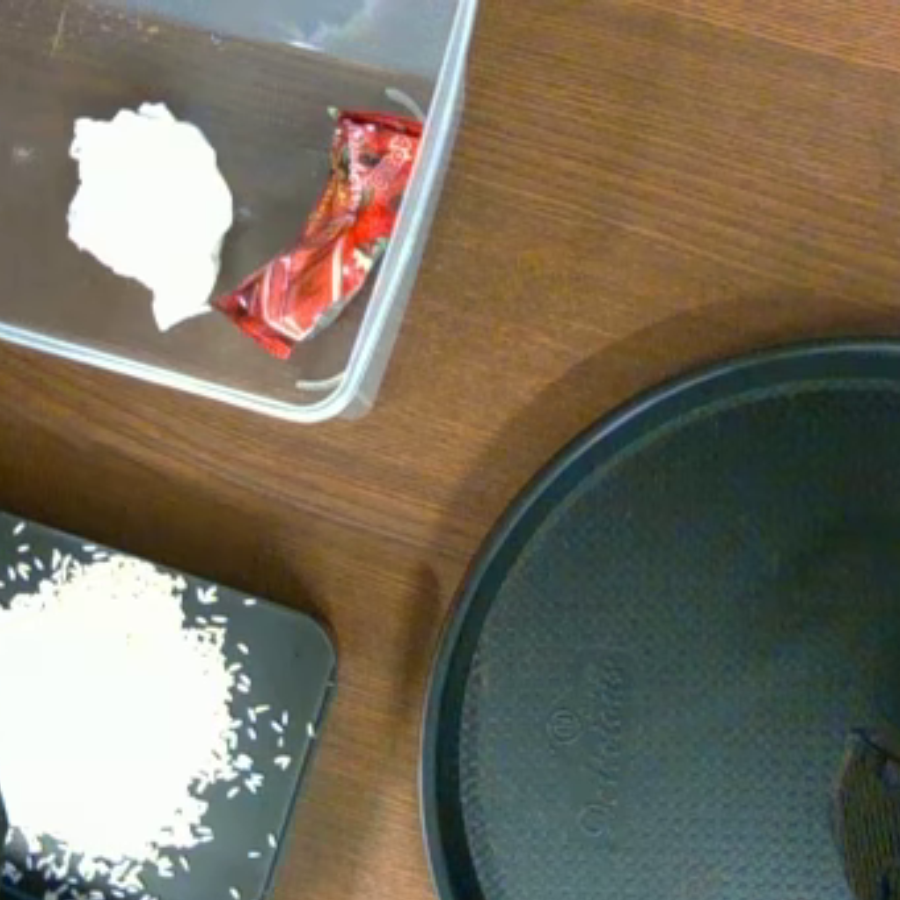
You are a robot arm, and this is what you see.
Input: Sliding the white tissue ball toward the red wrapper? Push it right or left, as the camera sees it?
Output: Right.
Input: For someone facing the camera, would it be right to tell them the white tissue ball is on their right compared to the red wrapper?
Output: Yes.
